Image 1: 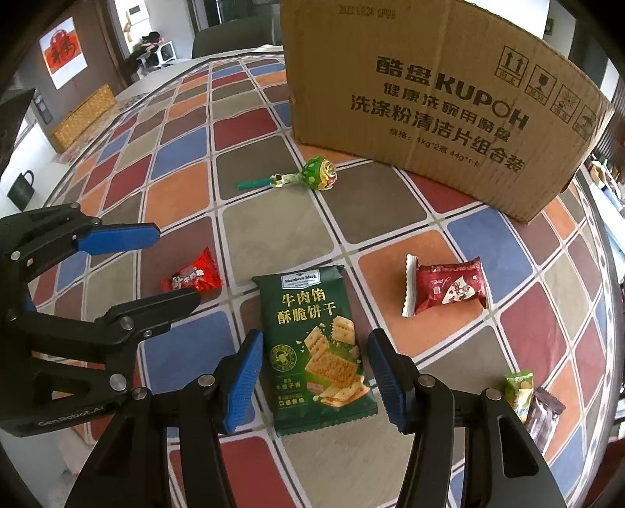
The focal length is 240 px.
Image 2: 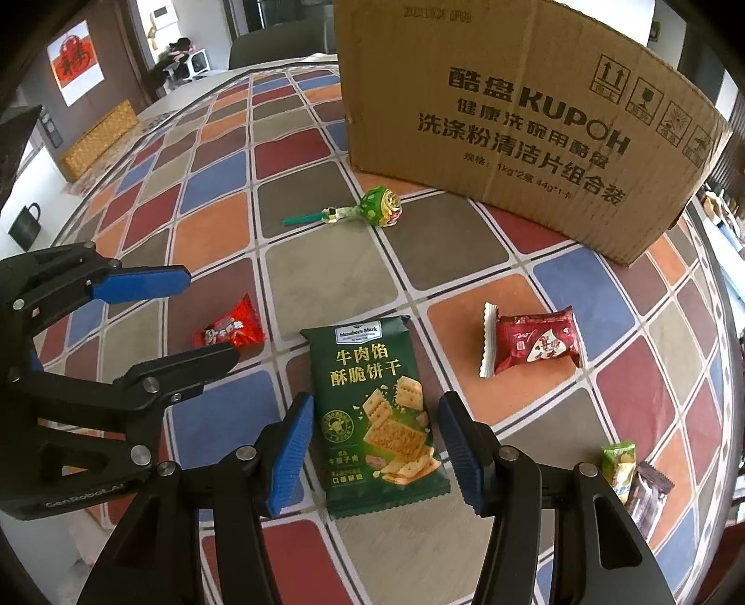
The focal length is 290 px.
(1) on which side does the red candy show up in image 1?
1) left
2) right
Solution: 1
